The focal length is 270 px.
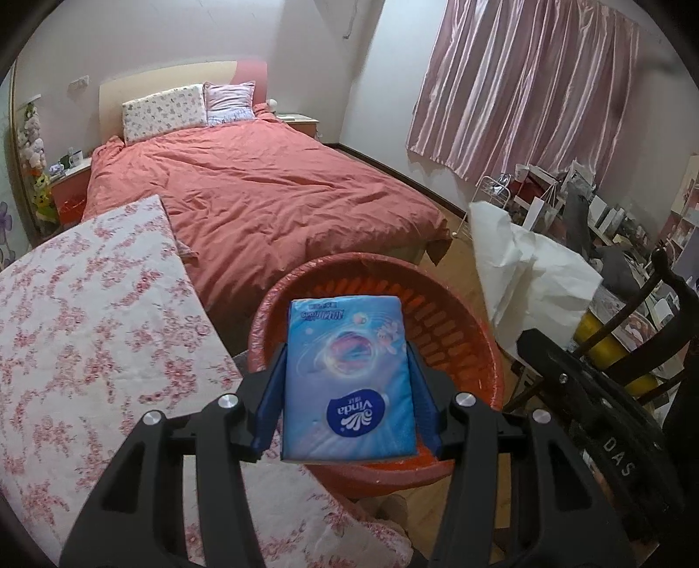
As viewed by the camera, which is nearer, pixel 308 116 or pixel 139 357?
pixel 139 357

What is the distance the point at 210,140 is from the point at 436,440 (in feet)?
5.732

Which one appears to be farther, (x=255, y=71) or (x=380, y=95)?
(x=380, y=95)

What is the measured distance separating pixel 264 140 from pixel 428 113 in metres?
1.471

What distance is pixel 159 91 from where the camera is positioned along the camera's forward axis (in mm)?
1171

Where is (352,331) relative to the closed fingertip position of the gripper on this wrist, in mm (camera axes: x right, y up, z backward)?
(2, 16, 22)

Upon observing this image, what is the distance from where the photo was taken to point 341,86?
2.310 meters

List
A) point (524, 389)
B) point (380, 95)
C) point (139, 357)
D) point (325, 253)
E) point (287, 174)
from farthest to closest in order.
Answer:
point (380, 95) → point (287, 174) → point (524, 389) → point (325, 253) → point (139, 357)

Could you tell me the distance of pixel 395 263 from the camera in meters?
0.326

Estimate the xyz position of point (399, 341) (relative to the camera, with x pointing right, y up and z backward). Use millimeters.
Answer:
(21, -23, -106)

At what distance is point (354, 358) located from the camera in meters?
0.101

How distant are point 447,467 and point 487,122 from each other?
220.5 cm

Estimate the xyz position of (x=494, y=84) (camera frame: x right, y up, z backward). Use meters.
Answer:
(1.119, 1.531, -1.392)

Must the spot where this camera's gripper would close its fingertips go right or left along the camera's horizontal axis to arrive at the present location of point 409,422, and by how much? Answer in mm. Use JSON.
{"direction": "right", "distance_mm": 23}

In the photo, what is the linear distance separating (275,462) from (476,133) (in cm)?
228.9

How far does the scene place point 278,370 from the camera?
9.7cm

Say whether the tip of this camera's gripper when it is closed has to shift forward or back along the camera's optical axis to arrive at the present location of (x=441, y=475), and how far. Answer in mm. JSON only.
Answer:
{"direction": "forward", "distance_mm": 33}

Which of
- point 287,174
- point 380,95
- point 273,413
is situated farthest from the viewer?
point 380,95

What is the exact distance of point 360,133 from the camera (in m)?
2.606

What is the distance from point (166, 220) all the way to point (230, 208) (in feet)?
1.712

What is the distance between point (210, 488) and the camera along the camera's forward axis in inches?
1.66

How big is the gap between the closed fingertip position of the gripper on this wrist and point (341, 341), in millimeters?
28

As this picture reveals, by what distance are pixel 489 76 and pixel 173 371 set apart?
2418 millimetres

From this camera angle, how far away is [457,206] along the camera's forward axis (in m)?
2.194

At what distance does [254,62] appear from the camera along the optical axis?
1.553 meters

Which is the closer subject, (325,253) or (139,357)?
(139,357)

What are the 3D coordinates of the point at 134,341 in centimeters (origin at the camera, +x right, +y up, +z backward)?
(-18.6, -4.9, -17.5)
